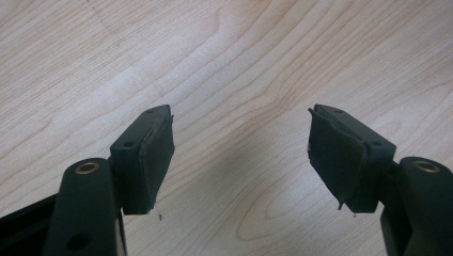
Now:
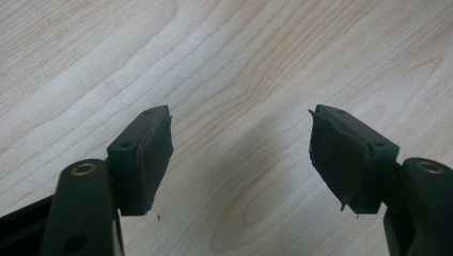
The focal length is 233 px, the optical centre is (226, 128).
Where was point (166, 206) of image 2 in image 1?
[199, 196]
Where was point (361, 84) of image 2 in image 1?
[380, 100]
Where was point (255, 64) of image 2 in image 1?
[285, 77]
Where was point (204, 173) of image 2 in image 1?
[234, 169]
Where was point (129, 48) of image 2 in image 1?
[176, 57]
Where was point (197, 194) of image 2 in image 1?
[226, 188]
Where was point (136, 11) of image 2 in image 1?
[183, 25]
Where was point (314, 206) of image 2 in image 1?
[331, 207]
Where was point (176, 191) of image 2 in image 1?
[209, 183]
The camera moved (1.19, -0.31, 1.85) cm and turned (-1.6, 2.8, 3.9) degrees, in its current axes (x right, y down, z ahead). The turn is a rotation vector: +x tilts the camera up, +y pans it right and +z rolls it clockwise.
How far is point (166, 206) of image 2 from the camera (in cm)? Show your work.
Match in image 1: (199, 196)
Lens distortion: small
Corrected for the turn = (199, 196) rotated by (1.6, -2.8, -3.9) degrees = (192, 191)
Parallax in x = 192 − 166 = 26 px
Pixels from centre = 192 − 226 = -34 px
Depth = (focal length × move right − pixels from centre × move ahead) / parallax = (233 × 1.19 − (-34) × 1.85) / 26 = (277.27 − (-62.9)) / 26 = 340.17 / 26 = 13.1 cm
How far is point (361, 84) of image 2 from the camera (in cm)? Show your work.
Match in image 1: (380, 100)
Lens distortion: small
Corrected for the turn = (380, 100) rotated by (1.6, -2.8, -3.9) degrees = (362, 85)
Parallax in x = 362 − 361 = 1 px, too small to triangulate
Estimated depth ≈ 14.0 cm
